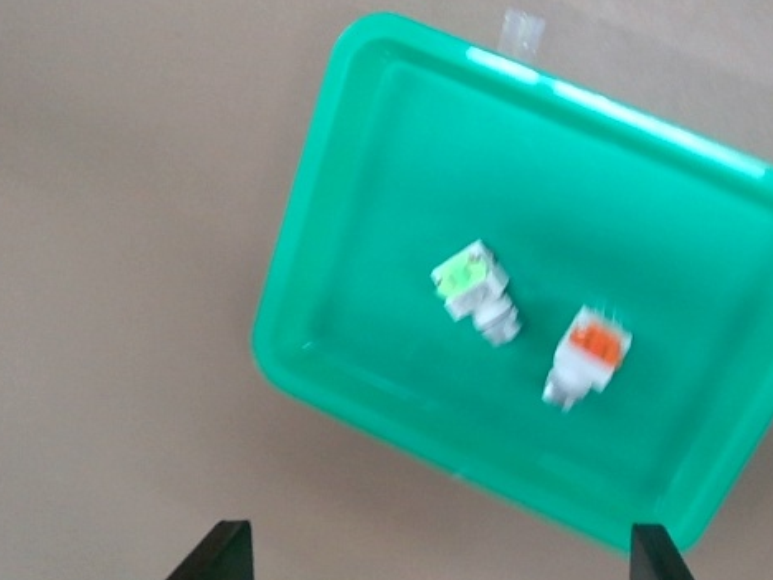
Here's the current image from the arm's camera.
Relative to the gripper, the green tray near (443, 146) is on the left.
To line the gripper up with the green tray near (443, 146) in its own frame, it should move 1.7 cm to the left and 13.6 cm up.
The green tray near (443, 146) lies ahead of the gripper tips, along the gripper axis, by 26.4 cm.
